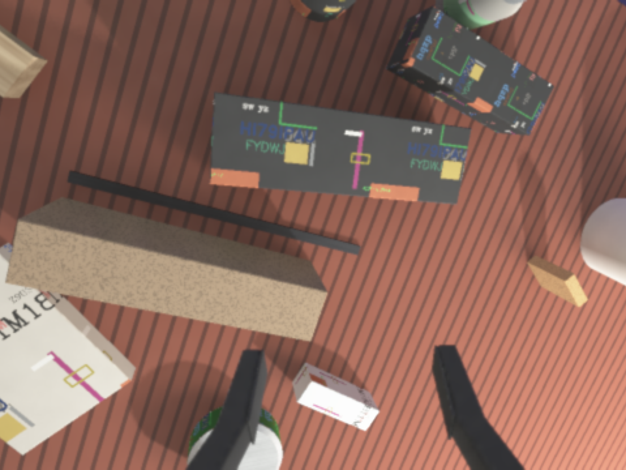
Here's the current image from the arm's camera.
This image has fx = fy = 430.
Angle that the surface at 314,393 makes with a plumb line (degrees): 90
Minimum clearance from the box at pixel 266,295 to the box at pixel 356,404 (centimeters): 6.6
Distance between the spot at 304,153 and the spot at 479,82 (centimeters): 15.2
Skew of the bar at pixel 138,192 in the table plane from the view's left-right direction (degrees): 18
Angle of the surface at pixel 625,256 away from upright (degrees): 3
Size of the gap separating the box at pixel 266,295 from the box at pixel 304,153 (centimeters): 5.2
